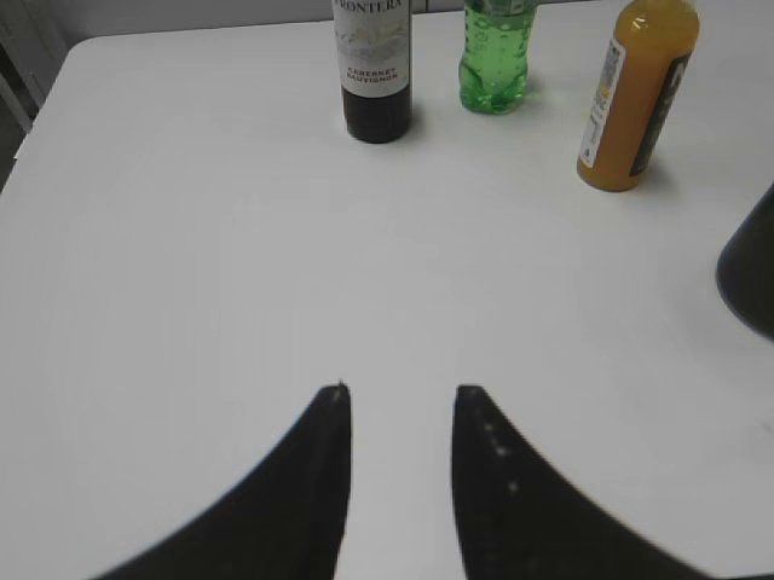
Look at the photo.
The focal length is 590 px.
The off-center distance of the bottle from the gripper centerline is 16.8 centimetres right.
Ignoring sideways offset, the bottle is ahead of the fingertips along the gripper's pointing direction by 33.8 centimetres.
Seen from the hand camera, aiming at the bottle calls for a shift up.
